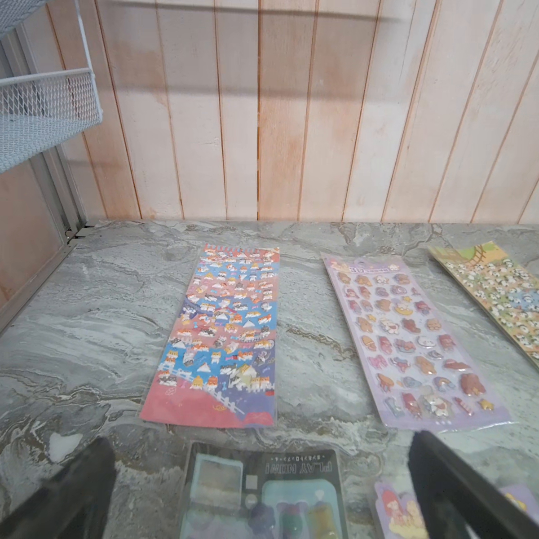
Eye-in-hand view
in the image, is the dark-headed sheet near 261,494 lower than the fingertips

Yes.

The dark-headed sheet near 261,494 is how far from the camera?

~17.8 centimetres.

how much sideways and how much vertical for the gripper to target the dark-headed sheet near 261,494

Left by 0.1 centimetres, down by 10.0 centimetres.

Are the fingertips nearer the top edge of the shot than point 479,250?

No.

